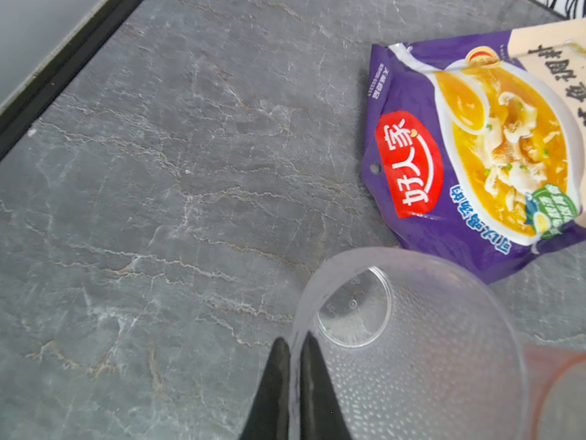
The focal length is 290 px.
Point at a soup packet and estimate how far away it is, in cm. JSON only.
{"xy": [523, 143], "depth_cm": 21.1}
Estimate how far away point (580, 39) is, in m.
0.238
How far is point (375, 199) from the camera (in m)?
0.200
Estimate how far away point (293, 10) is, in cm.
23.9
